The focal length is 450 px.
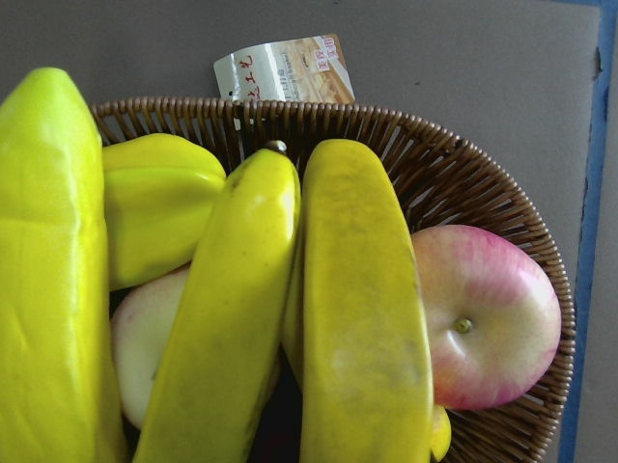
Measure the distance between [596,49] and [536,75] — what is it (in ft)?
0.129

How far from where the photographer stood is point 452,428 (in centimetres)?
24.5

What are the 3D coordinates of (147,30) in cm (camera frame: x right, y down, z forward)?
(-9.1, -11.1, 24.8)

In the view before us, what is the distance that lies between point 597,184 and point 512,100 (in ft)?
0.234

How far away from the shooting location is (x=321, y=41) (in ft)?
0.823

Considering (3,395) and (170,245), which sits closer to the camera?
(3,395)

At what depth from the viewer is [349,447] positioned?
109 mm

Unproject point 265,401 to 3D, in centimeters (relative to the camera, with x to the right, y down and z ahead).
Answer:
(-1.5, 5.7, 14.9)

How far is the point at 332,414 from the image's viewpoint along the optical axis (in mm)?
111

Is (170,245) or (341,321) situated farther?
(170,245)

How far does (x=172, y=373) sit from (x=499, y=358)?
12.4cm

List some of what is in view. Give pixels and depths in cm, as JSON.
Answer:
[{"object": "starfruit", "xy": [159, 217], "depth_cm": 18.5}]

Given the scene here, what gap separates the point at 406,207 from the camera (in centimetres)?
24.8

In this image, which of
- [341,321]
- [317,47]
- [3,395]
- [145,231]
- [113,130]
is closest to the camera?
[341,321]

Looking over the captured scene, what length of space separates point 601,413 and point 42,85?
333 millimetres

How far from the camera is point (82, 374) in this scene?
148 mm

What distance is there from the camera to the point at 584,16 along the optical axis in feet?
0.851

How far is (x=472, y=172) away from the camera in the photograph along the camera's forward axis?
21.8cm
